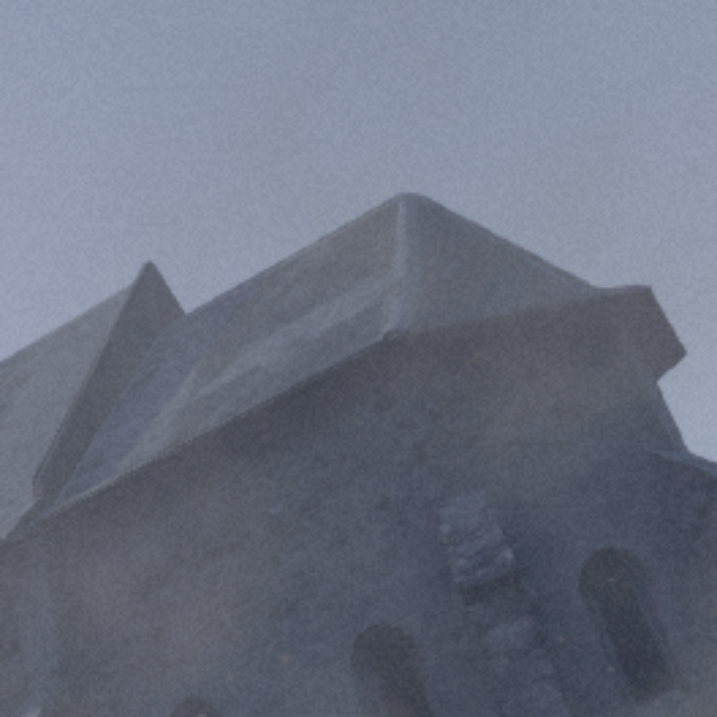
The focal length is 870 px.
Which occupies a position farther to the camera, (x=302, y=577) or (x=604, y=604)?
(x=302, y=577)

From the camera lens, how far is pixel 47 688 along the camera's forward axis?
12.4 meters

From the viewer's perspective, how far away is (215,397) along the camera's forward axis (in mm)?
13361

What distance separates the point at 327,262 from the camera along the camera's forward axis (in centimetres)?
1572

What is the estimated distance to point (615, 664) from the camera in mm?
10042

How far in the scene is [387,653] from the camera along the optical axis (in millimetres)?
10727

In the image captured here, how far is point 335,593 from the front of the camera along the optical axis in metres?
11.0

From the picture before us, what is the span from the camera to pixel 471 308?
1215 cm

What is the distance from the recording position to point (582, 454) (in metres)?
11.2

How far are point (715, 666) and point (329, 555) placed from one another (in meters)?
4.99

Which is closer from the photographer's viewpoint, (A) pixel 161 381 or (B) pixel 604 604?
(B) pixel 604 604

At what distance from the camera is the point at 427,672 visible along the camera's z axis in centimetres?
1041

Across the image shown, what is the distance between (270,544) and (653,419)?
5.46 meters

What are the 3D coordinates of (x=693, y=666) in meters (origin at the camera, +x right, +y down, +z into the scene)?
(4.10, 3.76, 10.07)

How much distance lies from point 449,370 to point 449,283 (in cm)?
188

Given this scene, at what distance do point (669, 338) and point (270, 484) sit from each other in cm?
692

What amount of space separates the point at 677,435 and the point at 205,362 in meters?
7.91

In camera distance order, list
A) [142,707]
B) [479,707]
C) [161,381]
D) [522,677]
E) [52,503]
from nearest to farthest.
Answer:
[522,677] < [479,707] < [142,707] < [52,503] < [161,381]

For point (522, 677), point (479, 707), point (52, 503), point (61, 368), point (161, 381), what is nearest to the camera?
point (522, 677)

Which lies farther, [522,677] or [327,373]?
[327,373]

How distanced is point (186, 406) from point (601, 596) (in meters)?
6.92

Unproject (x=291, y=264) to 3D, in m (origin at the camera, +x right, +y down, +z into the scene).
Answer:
(-1.16, -1.76, 16.90)

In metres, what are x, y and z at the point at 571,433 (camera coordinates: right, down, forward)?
(2.89, 1.01, 11.32)
